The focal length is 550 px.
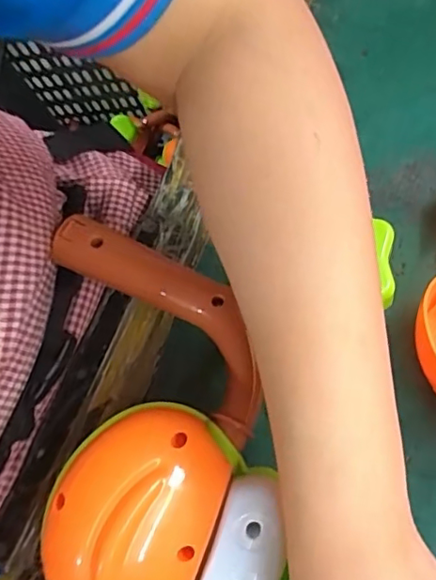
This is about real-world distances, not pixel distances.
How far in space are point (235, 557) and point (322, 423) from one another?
0.268ft

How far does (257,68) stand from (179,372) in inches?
7.37

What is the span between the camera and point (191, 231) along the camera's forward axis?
0.35 m

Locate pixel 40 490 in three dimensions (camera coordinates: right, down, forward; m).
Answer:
(-0.090, 0.106, 0.315)

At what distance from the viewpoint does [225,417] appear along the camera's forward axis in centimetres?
26.1

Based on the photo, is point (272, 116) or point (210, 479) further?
point (210, 479)

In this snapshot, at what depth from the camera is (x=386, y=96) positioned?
35.5cm

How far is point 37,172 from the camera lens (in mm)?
322

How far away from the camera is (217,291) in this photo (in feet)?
0.95

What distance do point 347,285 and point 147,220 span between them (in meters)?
0.19

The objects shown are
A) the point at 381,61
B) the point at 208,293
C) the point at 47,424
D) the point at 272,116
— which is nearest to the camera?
the point at 272,116

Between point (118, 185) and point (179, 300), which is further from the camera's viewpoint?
point (118, 185)

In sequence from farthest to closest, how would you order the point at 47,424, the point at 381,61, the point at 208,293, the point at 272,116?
the point at 381,61
the point at 47,424
the point at 208,293
the point at 272,116

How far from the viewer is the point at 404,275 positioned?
31.3 centimetres

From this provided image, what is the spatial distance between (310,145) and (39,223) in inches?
6.38

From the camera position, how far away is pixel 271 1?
193 millimetres

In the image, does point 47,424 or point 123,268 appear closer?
point 123,268

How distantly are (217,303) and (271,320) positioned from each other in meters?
0.09

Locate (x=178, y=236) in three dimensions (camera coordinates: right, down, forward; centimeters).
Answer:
(-2.2, -3.4, 35.1)

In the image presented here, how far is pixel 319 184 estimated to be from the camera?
7.61 inches

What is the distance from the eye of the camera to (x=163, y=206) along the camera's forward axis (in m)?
0.36

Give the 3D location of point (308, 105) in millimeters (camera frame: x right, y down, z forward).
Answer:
(33, -67, 193)

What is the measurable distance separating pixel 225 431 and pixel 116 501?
2.21 inches
